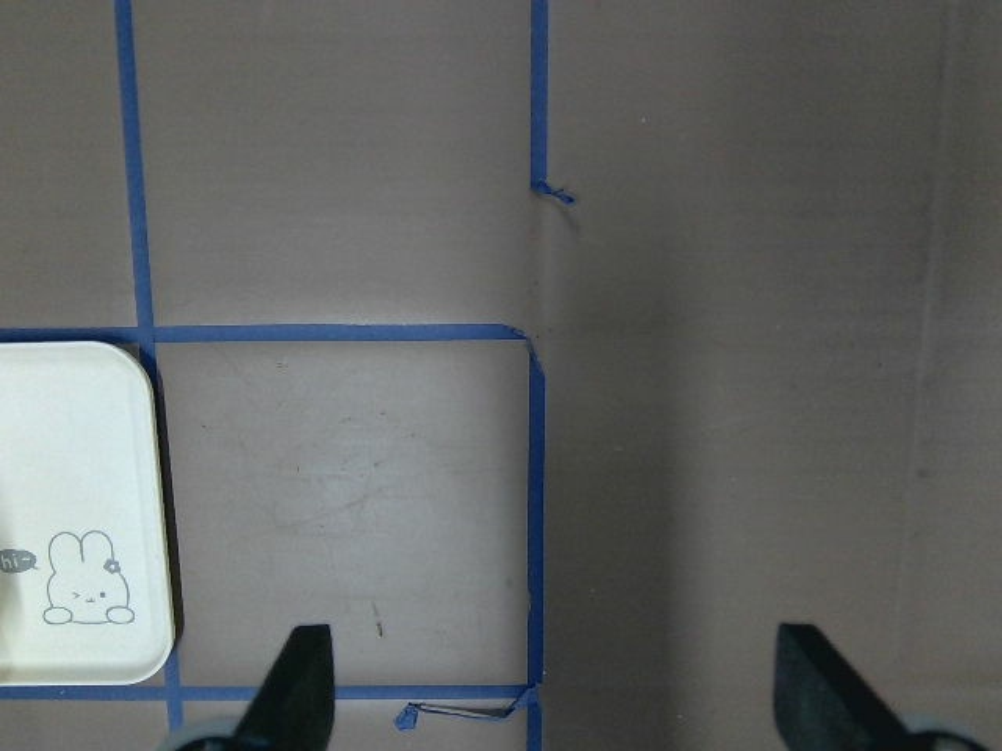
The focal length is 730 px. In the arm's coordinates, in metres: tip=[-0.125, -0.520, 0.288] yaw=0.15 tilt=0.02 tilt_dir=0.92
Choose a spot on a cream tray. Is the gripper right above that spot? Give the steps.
Cream tray: at (80, 454)
Where the gripper would land: (523, 421)
Gap right in the image ≈ -0.279 m
Gap up in the image ≈ -0.013 m
Image right, in the arm's axes = (cos(yaw), sin(yaw)) = (cos(0.15), sin(0.15)) = (0.989, 0.149)
Image up, in the arm's axes = (-sin(yaw), cos(yaw)) = (-0.149, 0.989)
Move = gap right * image right + gap up * image up = -0.279 * (0.989, 0.149) + (-0.013) * (-0.149, 0.989) = (-0.274, -0.054) m
Goal = tip + move = (-0.125, -0.520) + (-0.274, -0.054) = (-0.399, -0.574) m
Length of the move = sqrt((-0.274)^2 + (-0.054)^2) = 0.279 m
Lined up (within 0.02 m)? 0.279 >= 0.02, so no
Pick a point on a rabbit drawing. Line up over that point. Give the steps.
Rabbit drawing: at (83, 576)
Where the gripper would land: (523, 421)
Gap right in the image ≈ -0.287 m
Gap up in the image ≈ -0.094 m
Image right, in the arm's axes = (cos(yaw), sin(yaw)) = (cos(0.15), sin(0.15)) = (0.989, 0.149)
Image up, in the arm's axes = (-sin(yaw), cos(yaw)) = (-0.149, 0.989)
Move = gap right * image right + gap up * image up = -0.287 * (0.989, 0.149) + (-0.094) * (-0.149, 0.989) = (-0.270, -0.136) m
Goal = tip + move = (-0.125, -0.520) + (-0.270, -0.136) = (-0.395, -0.656) m
Length of the move = sqrt((-0.270)^2 + (-0.136)^2) = 0.302 m
Lined up to begin with (within 0.02 m)? 0.302 >= 0.02, so no
